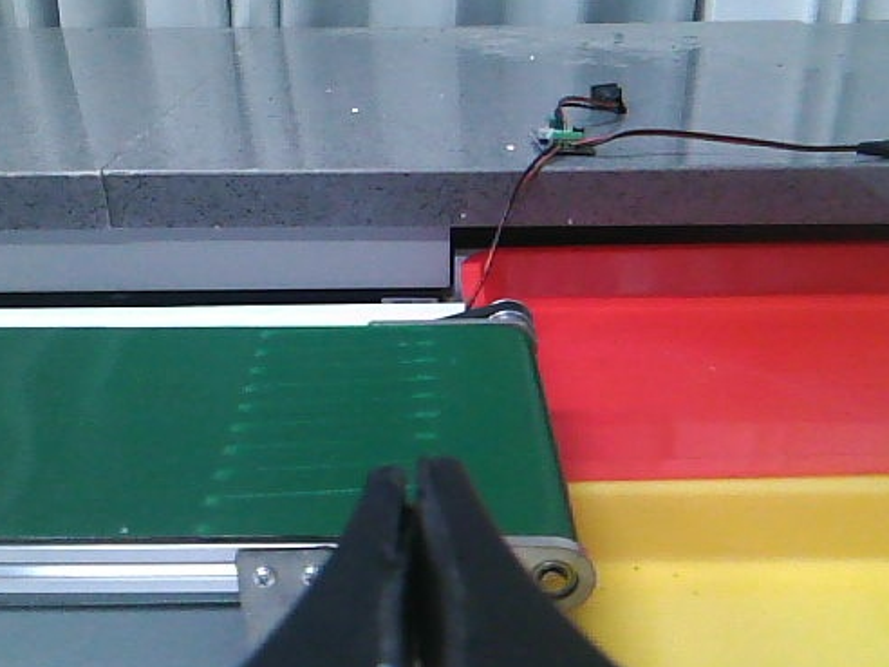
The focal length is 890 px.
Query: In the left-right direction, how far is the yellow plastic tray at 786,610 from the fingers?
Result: 142 millimetres right
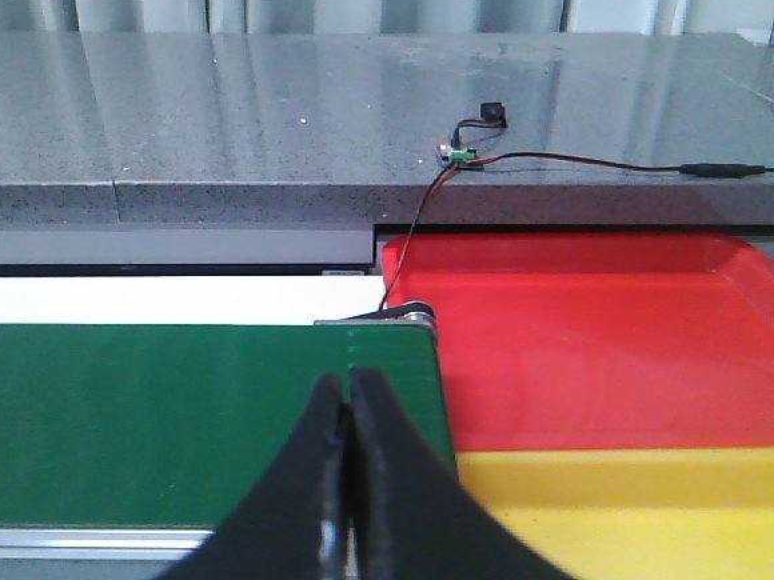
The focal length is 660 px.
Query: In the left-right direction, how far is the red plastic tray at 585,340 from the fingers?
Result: 183 millimetres right
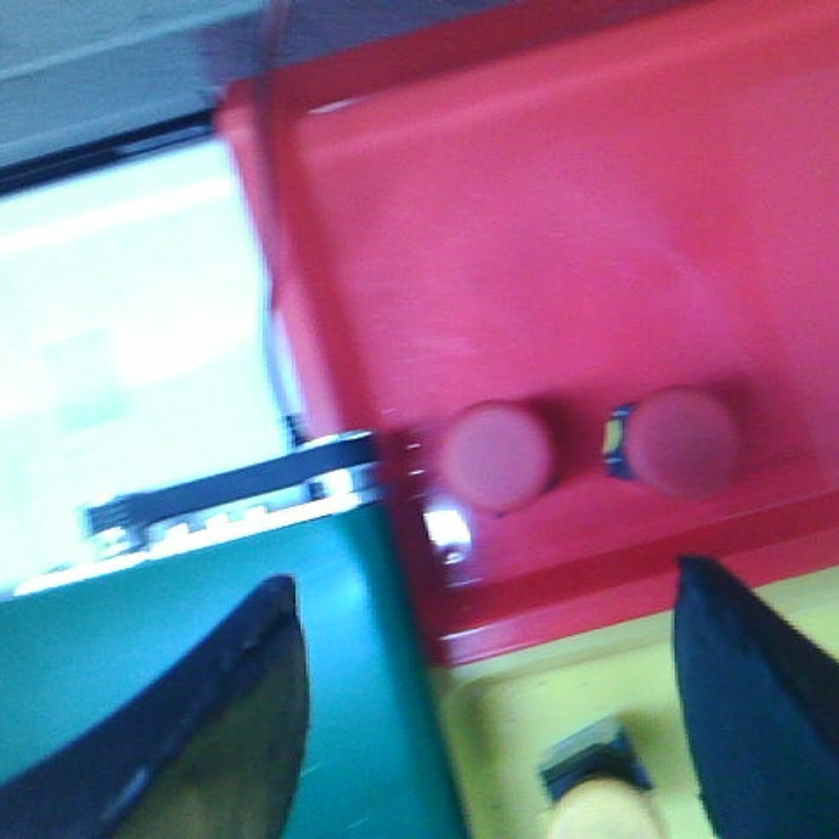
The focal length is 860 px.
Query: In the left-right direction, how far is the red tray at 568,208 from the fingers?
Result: 33 millimetres right
